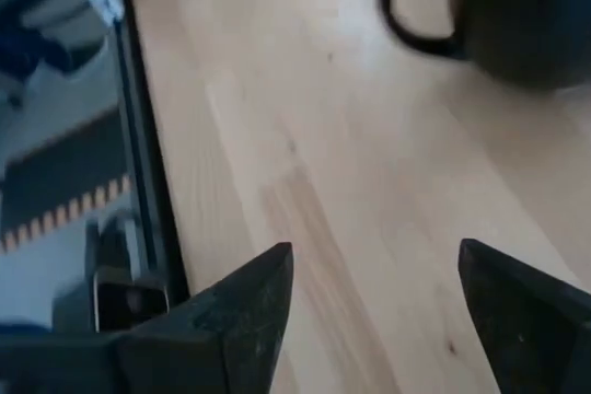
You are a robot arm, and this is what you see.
1. To focus on the mug near (x=545, y=44) instead of the handle near (x=443, y=47), should a photographer set the lens nearer or farther?
(1) farther (2) nearer
2
2. Relative to the handle near (x=443, y=47), is the camera's pointing error a leftward one?
(1) yes (2) no
1
3. To approach the handle near (x=443, y=47) from the side facing the mug near (x=545, y=44), do I come in from the left or right, in the camera view?
(1) left (2) right
2
